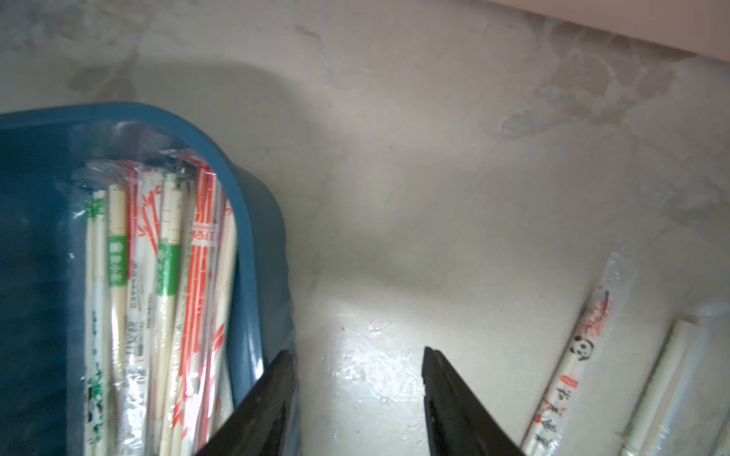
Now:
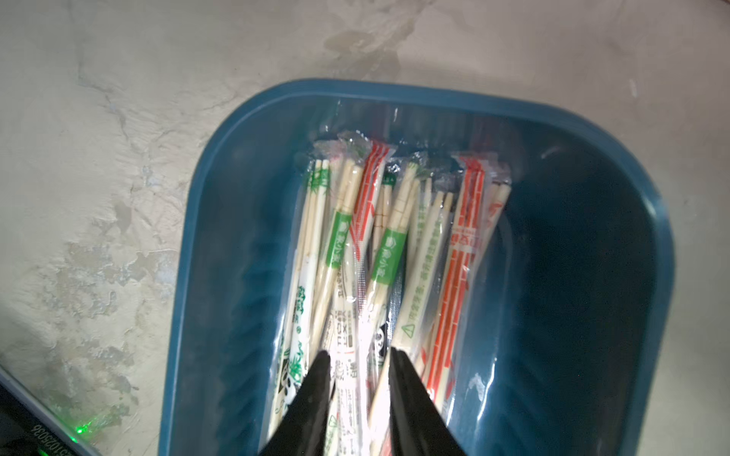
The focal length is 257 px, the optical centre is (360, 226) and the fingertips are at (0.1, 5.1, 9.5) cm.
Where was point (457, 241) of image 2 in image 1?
[194, 237]
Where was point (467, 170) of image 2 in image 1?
[197, 168]
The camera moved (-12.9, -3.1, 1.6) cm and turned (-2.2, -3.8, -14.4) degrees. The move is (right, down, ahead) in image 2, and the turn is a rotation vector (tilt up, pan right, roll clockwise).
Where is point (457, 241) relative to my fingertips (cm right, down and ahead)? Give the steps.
Match in image 1: (194, 237)
Lens distortion: small
Corrected for the turn = (194, 237) rotated by (2.2, 3.8, 14.4) degrees = (220, 189)
Shift in x = 220 - 457 = -237 px
Pixels from centre = 220 - 360 = -140 px
Depth = (focal length * move right - pixels from centre * move ahead) / shift = (257 * (-12.9) - (-140) * 1.6) / (-237) = (-3315.3 - (-224)) / (-237) = -3091.3 / (-237) = 13.0 cm
Right of the camera = (x - centre x) * depth / focal length = (457 - 360) * 13.0 / 257 = 4.9 cm
Down from the camera = (y - centre y) * depth / focal length = (241 - 226) * 13.0 / 257 = 0.8 cm
From the fingertips = (right, down, depth) - fingertips = (4.9, 0.8, 13.0) - (0.1, 5.1, 9.5) = (4.8, -4.3, 3.5) cm
Would closing now pinch that exact spot? no
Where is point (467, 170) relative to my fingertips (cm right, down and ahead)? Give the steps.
Match in image 1: (197, 168)
Lens distortion: small
Corrected for the turn = (197, 168) rotated by (2.2, 3.8, 14.4) degrees = (238, 124)
Shift in x = 238 - 467 = -229 px
Pixels from centre = 238 - 360 = -122 px
Depth = (focal length * move right - pixels from centre * move ahead) / shift = (257 * (-12.9) - (-122) * 1.6) / (-229) = (-3315.3 - (-195.2)) / (-229) = -3120.1 / (-229) = 13.6 cm
Right of the camera ≈ 5.7 cm
Down from the camera ≈ -2.8 cm
From the fingertips = (right, down, depth) - fingertips = (5.7, -2.8, 13.6) - (0.1, 5.1, 9.5) = (5.6, -7.9, 4.1) cm
Would closing now pinch that exact spot? no
